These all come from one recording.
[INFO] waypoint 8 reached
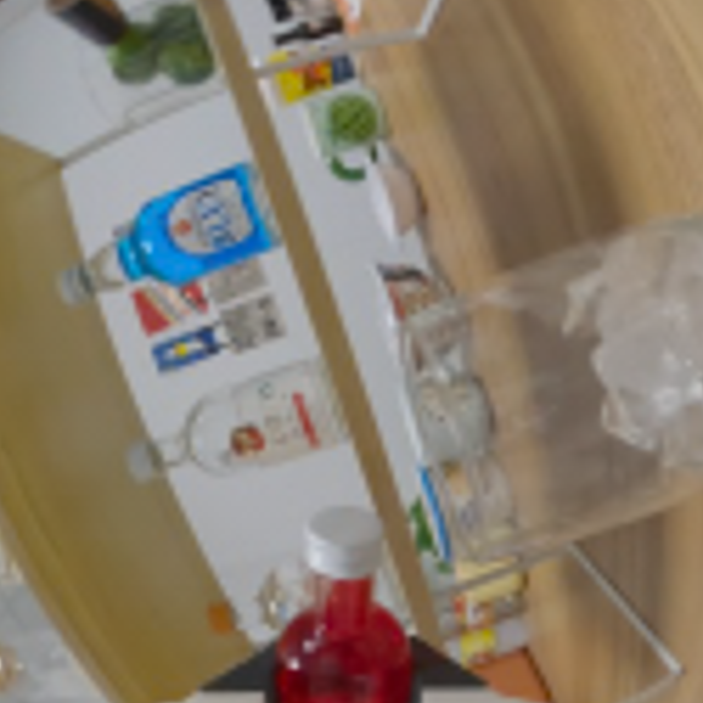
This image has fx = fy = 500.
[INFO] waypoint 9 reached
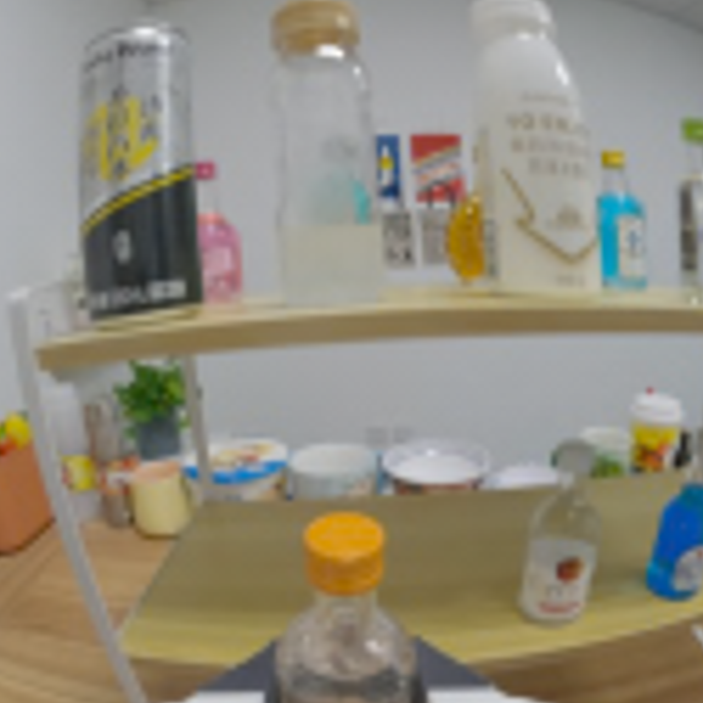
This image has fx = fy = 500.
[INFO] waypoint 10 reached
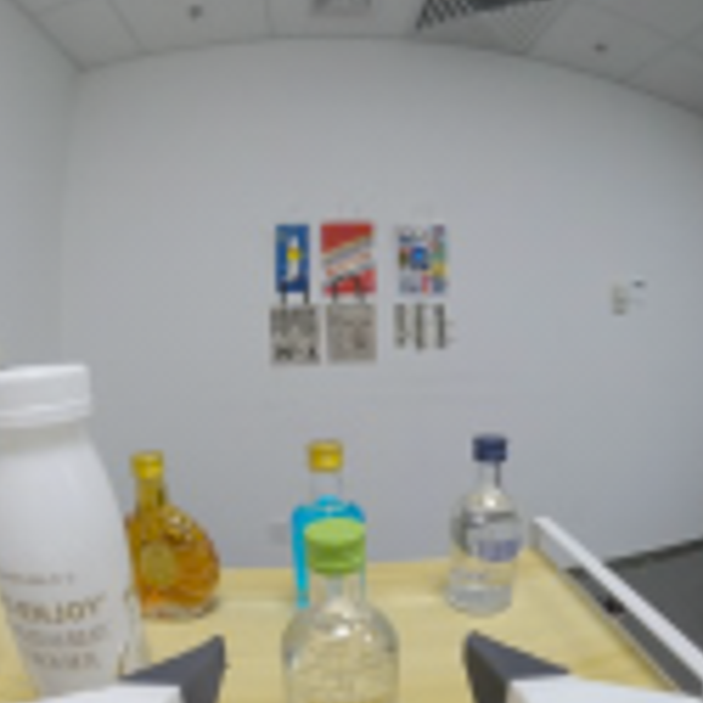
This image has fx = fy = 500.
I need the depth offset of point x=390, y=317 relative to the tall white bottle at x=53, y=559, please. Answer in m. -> 1.849 m
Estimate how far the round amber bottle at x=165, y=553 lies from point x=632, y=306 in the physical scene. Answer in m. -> 2.353 m
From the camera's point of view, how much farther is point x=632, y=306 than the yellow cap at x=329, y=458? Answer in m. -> 1.826 m
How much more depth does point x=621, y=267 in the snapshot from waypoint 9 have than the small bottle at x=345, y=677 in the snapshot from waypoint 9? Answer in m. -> 0.195 m
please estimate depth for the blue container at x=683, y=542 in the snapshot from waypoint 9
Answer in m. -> 0.209 m
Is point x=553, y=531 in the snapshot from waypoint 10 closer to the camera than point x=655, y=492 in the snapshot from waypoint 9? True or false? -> True
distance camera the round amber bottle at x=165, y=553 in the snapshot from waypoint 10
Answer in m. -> 0.230 m
